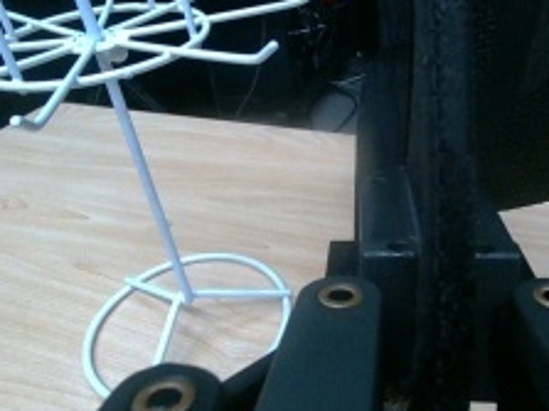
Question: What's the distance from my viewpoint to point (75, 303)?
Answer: 42.0 cm.

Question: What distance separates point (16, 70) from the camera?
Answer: 23.3 cm.

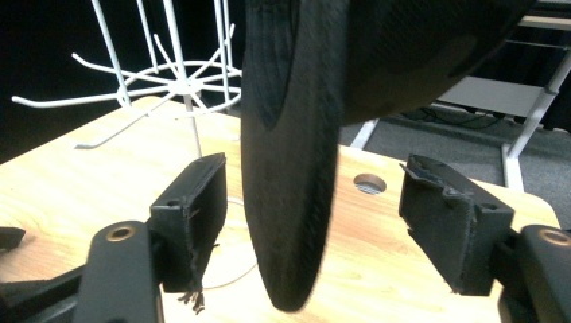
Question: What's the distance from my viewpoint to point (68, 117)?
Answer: 102.1 cm.

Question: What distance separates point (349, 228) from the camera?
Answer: 38.2 cm.

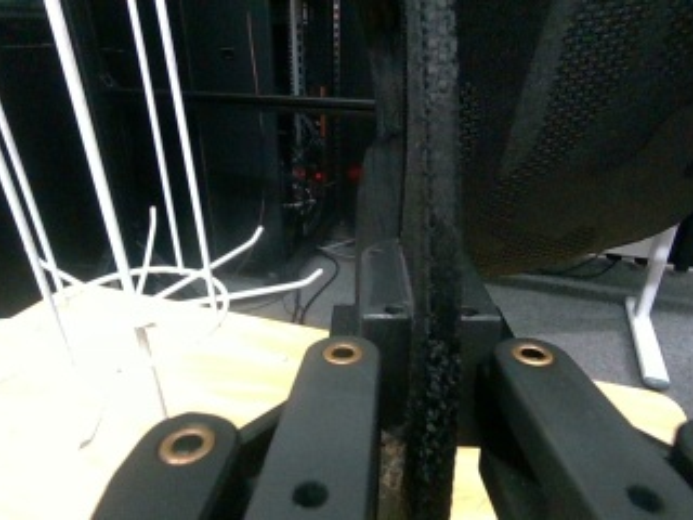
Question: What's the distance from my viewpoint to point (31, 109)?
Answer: 123.0 cm.

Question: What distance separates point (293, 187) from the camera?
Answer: 197.5 cm.

